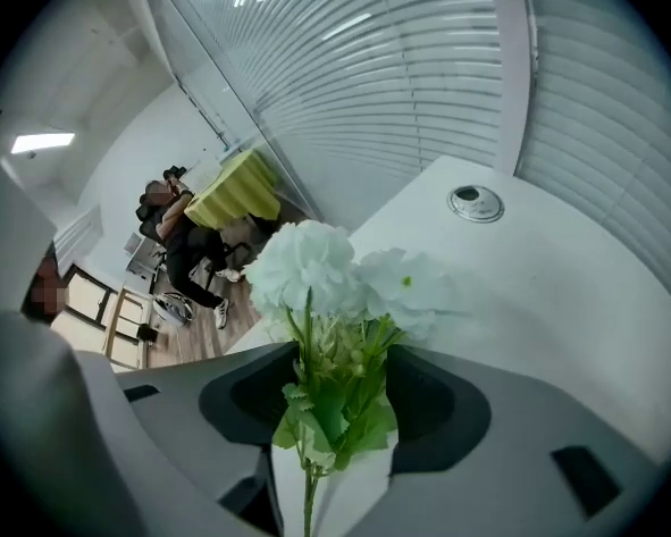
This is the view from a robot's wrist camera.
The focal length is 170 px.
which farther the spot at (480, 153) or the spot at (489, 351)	spot at (480, 153)
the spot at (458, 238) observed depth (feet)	0.5
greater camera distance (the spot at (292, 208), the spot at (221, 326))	spot at (292, 208)
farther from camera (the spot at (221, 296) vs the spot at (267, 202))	spot at (221, 296)
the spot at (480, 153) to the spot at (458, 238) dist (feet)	0.5
